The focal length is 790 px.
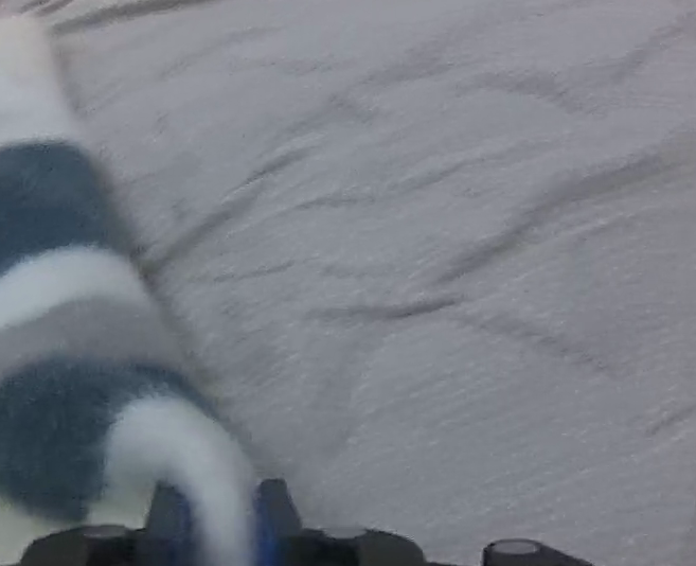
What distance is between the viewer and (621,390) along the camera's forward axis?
21.9 cm

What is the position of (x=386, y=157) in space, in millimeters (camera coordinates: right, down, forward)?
(16, -51, 319)

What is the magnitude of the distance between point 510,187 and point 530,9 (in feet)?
0.463

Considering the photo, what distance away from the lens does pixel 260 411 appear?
0.247 metres

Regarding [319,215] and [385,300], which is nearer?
[385,300]

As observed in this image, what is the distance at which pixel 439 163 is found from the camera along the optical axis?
309mm

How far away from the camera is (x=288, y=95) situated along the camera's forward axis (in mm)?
368

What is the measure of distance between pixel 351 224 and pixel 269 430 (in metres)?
0.091

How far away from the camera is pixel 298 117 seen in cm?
35.3

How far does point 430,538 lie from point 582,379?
0.065 meters

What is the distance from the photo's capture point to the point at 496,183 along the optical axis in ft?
0.958

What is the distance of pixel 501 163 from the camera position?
29.9 cm

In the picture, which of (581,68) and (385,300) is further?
(581,68)

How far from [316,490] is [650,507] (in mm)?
96

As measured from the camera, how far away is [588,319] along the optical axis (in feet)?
0.786

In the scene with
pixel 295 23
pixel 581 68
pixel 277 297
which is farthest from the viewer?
pixel 295 23

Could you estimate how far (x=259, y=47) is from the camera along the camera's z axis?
0.421 metres

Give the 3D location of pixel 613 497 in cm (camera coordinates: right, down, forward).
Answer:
(7.3, 5.6, 19.8)

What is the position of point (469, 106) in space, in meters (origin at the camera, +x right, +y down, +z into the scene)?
(0.054, -0.076, 0.331)

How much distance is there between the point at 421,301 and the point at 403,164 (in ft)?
0.244

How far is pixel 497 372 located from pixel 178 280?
12.9 cm

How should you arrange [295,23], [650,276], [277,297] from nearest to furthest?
[650,276]
[277,297]
[295,23]
